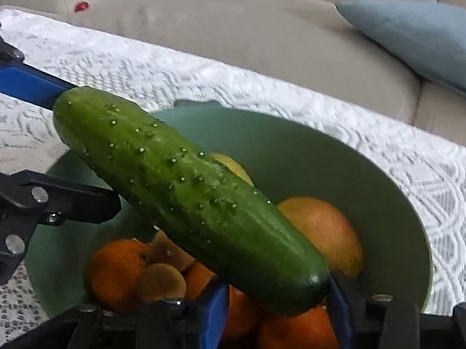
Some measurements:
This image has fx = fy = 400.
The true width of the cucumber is 3.3 cm.
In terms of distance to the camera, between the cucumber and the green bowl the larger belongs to the green bowl.
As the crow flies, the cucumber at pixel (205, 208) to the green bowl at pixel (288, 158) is 12.8 cm.
